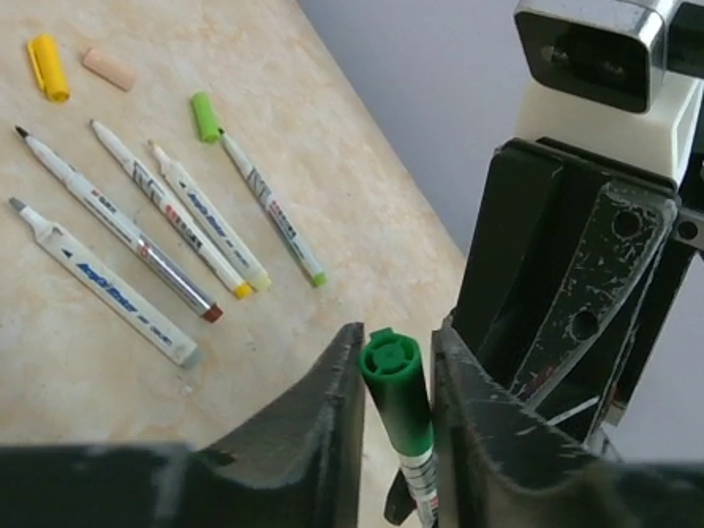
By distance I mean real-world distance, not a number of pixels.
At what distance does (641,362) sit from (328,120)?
0.456 meters

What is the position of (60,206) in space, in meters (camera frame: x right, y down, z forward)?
(-0.142, -0.028, 0.311)

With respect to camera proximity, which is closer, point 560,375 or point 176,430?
point 560,375

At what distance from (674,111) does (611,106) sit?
0.019 meters

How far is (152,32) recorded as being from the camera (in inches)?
18.18

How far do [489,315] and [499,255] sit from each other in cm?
2.0

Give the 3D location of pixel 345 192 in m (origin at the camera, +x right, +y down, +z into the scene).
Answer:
(-0.005, -0.065, 0.561)

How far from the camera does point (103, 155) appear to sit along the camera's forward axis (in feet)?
1.153

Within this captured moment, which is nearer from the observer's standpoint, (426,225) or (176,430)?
(176,430)

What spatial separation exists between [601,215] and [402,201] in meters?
0.472

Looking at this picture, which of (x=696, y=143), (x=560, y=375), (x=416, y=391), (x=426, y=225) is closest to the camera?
(x=416, y=391)

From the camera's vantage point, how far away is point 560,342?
18.6 centimetres

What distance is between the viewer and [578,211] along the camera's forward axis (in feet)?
0.647

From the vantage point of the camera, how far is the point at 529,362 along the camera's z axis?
0.189 metres

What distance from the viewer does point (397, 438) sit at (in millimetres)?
139

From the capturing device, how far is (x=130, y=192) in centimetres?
35.2

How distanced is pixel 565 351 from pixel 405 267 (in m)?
0.385

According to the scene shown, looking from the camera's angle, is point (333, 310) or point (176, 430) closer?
point (176, 430)

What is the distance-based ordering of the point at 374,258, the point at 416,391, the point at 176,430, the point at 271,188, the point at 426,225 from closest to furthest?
the point at 416,391 < the point at 176,430 < the point at 271,188 < the point at 374,258 < the point at 426,225

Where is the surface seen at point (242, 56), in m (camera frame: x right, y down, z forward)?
(-0.096, -0.184, 0.554)

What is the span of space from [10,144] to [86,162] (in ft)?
0.129

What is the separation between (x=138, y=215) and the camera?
0.346 m

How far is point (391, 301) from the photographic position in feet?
1.679
